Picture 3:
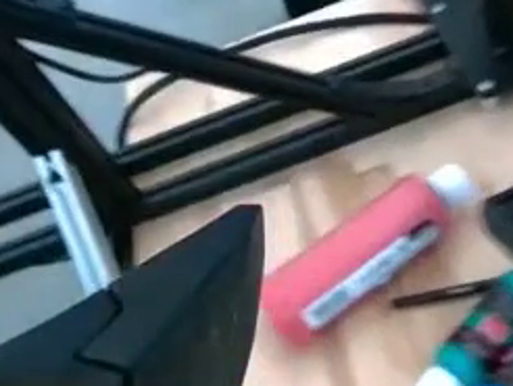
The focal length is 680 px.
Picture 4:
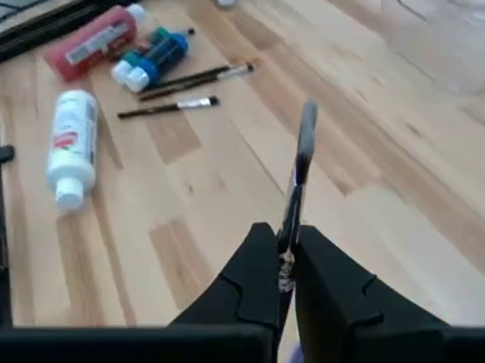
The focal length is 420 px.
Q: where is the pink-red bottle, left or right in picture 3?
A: right
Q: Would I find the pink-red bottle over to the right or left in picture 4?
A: left
